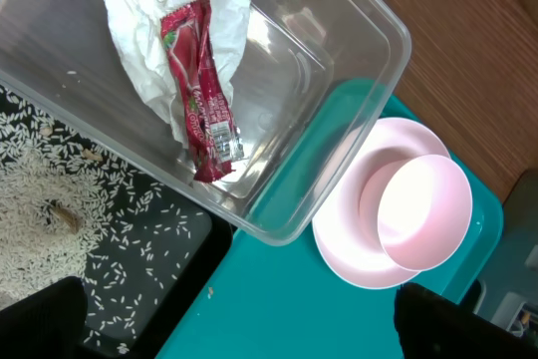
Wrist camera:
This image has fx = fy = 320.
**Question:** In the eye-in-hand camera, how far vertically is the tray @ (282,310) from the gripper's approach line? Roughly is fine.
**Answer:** 0.21m down

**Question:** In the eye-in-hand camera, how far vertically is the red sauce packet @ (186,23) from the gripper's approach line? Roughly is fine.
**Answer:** 0.07m up

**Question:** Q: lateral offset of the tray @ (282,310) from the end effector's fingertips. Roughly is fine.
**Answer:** 0.04m to the right

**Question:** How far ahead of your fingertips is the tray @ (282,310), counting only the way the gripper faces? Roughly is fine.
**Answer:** 0.18m

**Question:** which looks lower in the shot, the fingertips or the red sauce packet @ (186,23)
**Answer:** the fingertips

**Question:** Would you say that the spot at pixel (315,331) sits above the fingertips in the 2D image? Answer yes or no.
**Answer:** no

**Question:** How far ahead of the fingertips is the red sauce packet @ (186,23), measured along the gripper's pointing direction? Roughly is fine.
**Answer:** 0.20m

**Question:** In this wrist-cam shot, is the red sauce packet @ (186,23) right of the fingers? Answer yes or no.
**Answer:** no

